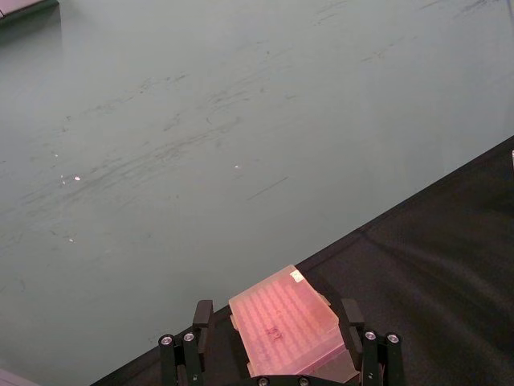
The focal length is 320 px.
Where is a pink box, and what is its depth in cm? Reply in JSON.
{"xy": [287, 327], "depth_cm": 26.4}
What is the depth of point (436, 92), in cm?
88.1
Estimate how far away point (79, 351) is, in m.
0.715
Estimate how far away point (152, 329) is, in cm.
76.6
